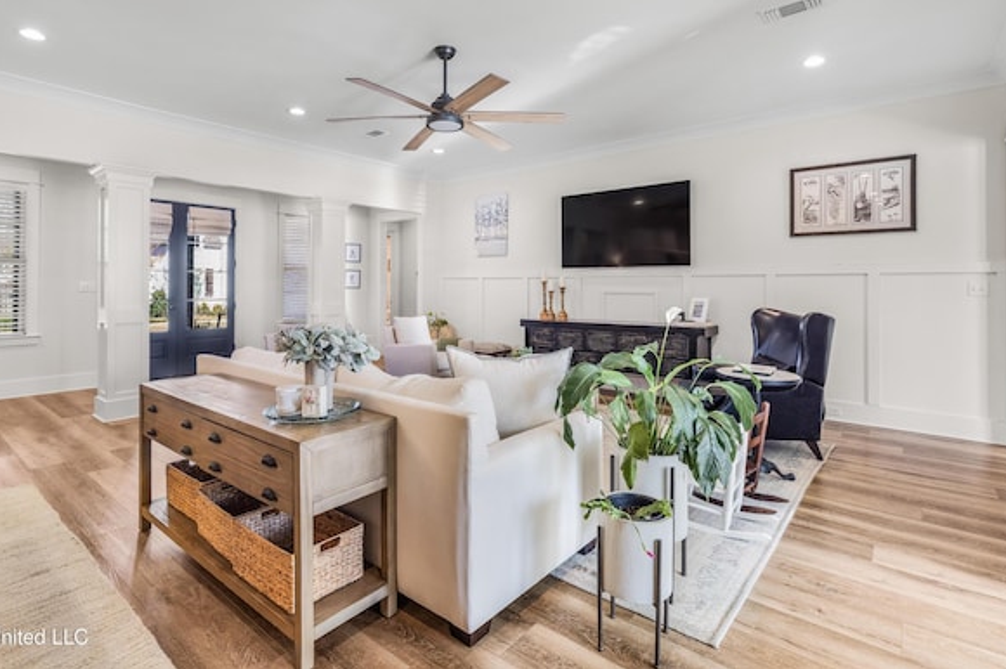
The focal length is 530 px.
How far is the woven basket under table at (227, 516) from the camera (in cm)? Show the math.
Edges: (242, 492), (218, 553)
Physical size ≈ 26.9 cm
Size in the image = √((242 - 218)² + (553 - 492)²) = 66 px
Depth = focal length · physical size / size in the image = 530 · 26.9 / 66 = 216.0 cm
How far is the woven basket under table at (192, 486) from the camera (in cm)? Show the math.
Edges: (189, 462), (189, 519)
Physical size ≈ 25.6 cm
Size in the image = 519 - 462 = 57 px
Depth = focal length · physical size / size in the image = 530 · 25.6 / 57 = 238.0 cm
